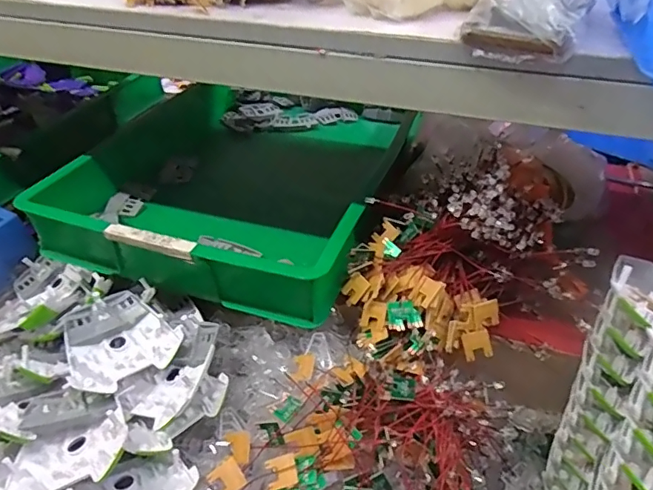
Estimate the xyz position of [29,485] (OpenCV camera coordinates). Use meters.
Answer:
(-0.237, 0.192, 0.411)

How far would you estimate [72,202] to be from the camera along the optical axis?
64.7cm

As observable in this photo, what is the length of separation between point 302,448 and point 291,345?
0.418 feet

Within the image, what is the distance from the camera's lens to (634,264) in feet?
1.442

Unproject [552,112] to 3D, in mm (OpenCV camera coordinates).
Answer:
(174, -102, 389)

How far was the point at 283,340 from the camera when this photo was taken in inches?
21.52

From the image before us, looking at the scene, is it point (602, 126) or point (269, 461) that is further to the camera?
point (269, 461)

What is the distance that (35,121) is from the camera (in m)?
0.823

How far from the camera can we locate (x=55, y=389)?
478 mm

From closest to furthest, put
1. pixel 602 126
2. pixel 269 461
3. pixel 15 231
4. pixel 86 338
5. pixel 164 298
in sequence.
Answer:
pixel 602 126 → pixel 269 461 → pixel 86 338 → pixel 164 298 → pixel 15 231

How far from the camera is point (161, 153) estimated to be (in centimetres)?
74.1

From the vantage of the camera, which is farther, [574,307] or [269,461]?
[574,307]

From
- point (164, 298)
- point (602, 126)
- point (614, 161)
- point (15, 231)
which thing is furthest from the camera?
point (614, 161)

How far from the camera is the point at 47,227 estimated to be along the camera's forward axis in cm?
67.8

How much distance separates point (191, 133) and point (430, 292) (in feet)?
1.590

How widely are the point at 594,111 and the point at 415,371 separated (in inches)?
10.47

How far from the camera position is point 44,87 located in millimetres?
1017

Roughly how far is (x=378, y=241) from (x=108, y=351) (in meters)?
0.292

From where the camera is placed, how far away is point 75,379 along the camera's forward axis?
459 mm

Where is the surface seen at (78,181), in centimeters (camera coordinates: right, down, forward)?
(-31.0, -7.9, 63.7)

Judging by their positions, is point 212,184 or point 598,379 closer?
point 598,379

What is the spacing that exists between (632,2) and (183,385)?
47.2cm

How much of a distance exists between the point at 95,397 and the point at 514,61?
460 millimetres
